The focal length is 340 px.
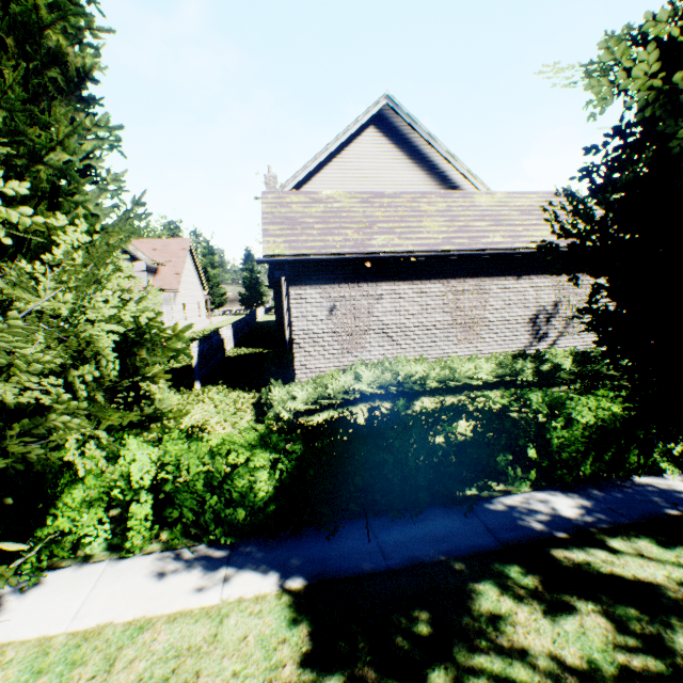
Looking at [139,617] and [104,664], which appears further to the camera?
[139,617]

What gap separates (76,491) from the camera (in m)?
4.75

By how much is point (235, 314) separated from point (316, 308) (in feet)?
179

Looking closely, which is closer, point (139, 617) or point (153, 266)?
point (139, 617)

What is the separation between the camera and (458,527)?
5477 millimetres

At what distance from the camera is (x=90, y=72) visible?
575cm

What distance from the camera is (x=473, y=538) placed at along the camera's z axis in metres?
5.22

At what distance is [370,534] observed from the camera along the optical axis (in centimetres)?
543

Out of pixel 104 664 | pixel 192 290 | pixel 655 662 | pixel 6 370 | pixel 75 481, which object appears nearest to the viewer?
pixel 6 370

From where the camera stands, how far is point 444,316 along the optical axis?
31.7ft

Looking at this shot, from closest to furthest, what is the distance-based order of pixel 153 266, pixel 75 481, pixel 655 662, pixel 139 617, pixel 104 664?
1. pixel 655 662
2. pixel 104 664
3. pixel 139 617
4. pixel 75 481
5. pixel 153 266

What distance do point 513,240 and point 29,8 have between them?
10812 millimetres

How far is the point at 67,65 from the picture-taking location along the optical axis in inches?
245

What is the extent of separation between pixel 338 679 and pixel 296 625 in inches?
30.0

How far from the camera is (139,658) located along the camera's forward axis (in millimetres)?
3682

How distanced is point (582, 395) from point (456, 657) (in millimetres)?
5478

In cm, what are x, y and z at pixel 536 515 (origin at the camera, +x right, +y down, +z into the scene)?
(323, 289, 566)

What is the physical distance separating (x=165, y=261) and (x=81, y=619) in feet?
86.5

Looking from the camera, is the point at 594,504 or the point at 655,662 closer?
the point at 655,662

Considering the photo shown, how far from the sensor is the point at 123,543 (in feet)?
18.4

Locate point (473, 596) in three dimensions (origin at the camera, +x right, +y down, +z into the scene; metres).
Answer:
(1.63, 3.16, 4.23)

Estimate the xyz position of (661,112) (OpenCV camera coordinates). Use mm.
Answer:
(2153, -1542, 2301)

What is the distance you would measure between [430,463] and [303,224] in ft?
22.8
